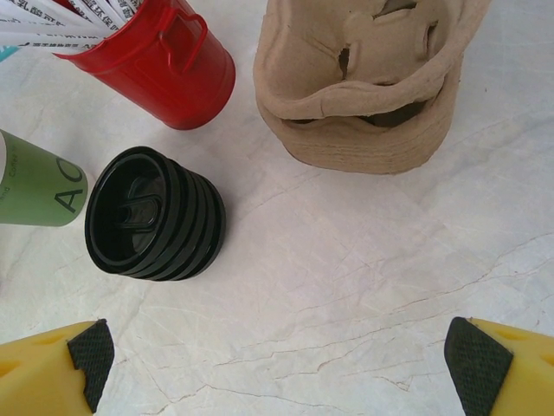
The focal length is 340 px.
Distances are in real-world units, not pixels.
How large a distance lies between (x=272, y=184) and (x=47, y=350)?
0.215 metres

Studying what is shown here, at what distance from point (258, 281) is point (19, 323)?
27.5cm

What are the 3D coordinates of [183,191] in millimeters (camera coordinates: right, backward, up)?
(-61, -232, 12)

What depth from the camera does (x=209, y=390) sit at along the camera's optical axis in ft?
0.850

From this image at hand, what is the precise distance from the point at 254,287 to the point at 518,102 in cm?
22.2

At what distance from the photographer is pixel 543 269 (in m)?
0.199

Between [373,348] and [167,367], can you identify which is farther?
[167,367]

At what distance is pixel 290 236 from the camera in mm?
261

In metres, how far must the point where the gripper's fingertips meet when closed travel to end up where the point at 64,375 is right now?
0.051

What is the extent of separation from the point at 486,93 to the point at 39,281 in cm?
43.8

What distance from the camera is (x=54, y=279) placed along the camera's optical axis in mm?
345

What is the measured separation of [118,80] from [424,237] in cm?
24.1

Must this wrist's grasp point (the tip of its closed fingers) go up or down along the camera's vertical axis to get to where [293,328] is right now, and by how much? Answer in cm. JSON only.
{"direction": "down", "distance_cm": 5.1}

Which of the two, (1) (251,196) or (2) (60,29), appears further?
(1) (251,196)

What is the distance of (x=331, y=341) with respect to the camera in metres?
0.234

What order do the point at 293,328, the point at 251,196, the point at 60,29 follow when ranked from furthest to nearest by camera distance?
the point at 251,196 > the point at 293,328 > the point at 60,29

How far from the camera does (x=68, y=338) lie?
7.8 centimetres

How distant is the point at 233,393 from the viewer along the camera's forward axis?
25.2 cm

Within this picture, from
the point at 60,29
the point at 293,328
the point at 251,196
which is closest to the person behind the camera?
the point at 60,29

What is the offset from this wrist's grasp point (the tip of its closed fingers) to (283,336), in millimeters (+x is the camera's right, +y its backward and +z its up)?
(6, -154, -58)

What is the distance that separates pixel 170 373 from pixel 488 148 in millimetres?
290

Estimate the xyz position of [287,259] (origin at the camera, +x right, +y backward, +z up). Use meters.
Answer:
(0.011, -0.258, -0.038)

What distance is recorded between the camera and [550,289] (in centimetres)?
19.6

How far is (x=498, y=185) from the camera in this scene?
21.6 centimetres

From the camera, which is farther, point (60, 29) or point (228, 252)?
point (228, 252)

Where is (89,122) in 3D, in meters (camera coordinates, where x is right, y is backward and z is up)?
(-0.204, -0.375, 0.096)

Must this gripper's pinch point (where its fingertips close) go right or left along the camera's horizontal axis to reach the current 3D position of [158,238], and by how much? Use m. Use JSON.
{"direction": "left", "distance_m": 0.074}
